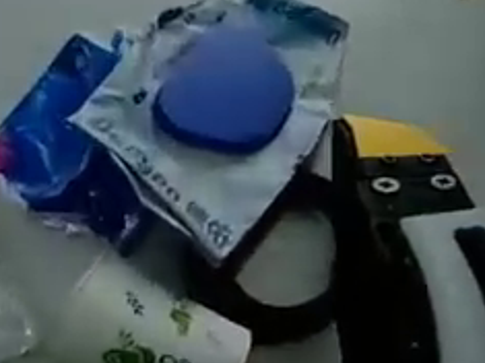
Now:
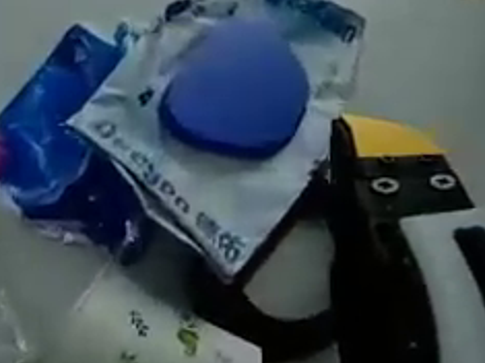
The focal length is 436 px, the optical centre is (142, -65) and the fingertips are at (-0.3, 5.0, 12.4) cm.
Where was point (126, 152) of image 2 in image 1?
[122, 145]
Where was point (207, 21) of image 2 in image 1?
[197, 28]
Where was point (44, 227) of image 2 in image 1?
[48, 219]
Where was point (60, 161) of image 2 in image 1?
[63, 158]
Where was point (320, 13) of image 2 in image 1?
[306, 18]
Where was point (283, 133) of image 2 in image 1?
[269, 130]
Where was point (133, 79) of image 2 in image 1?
[128, 81]
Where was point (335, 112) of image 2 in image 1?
[325, 111]
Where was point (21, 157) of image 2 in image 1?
[27, 157]
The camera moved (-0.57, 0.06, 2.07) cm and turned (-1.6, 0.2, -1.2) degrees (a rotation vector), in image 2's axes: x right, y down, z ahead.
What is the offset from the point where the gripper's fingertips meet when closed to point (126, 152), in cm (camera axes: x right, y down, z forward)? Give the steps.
In image 1: (122, 145)
Lens distortion: significant, but it mostly cancels in the depth
Corrected for the turn = (122, 145) rotated by (1.6, -0.2, 1.2) degrees = (117, 130)
Disparity in y = 130 − 152 = -22 px
Pixels from centre = 130 − (-65) = 195 px
Depth = (focal length × move down − pixels from centre × move ahead) / disparity = (436 × 0.06 − 195 × 2.07) / (-22) = (26.16 − 403.65) / (-22) = -377.49 / (-22) = 17.2 cm
Right of the camera ≈ -0.7 cm
Down from the camera ≈ 9.4 cm
From the fingertips = (right, down, depth) − fingertips = (-0.7, 9.4, 17.2) − (-0.3, 5.0, 12.4) = (-0.4, 4.4, 4.8) cm
Is that point where the fingertips would close? no
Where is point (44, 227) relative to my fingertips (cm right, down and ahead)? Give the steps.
In image 1: (48, 219)
Lens distortion: too large to triangulate
Estimated depth ≈ 17.3 cm
Right of the camera ≈ -4.8 cm
Down from the camera ≈ 14.2 cm
From the fingertips = (right, down, depth) − fingertips = (-4.8, 14.2, 17.3) − (-0.3, 5.0, 12.4) = (-4.5, 9.2, 4.9) cm
Is that point where the fingertips would close? no
